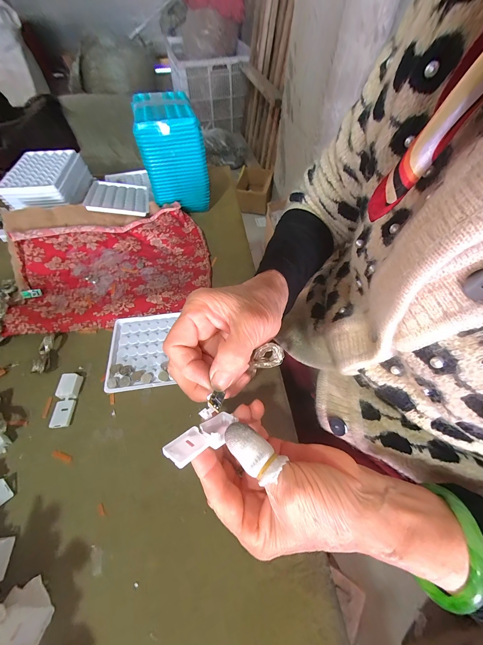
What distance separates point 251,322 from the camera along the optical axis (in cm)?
17.4

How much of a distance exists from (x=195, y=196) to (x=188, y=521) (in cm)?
45.4

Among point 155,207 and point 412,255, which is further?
point 155,207

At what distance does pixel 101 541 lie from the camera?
0.205 m

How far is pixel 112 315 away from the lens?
317mm

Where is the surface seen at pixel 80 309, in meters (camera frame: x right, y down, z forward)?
(-0.213, -0.018, 0.323)

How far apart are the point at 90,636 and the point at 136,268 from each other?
0.364 meters

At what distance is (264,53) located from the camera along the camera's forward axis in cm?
141.4

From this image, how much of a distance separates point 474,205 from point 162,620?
0.334 metres

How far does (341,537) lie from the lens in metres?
0.145

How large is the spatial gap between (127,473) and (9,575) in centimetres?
10.0

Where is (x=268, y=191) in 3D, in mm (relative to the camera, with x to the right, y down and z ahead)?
(170, -840, 1564)

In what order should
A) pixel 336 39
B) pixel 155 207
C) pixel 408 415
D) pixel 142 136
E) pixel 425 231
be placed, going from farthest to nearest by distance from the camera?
1. pixel 336 39
2. pixel 155 207
3. pixel 142 136
4. pixel 408 415
5. pixel 425 231

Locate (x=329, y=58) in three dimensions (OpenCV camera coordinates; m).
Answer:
(0.299, -0.892, 0.826)

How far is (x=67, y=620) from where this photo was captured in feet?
0.591

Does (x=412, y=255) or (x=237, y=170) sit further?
(x=237, y=170)

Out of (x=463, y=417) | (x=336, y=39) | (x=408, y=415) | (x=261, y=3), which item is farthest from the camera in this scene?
(x=261, y=3)

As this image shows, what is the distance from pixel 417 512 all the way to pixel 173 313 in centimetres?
29.3

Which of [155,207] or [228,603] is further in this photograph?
[155,207]

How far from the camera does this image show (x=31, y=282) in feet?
1.131

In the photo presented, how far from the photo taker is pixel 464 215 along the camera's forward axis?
12.1 cm

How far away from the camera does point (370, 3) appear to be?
0.728m

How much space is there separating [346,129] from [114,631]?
473 millimetres
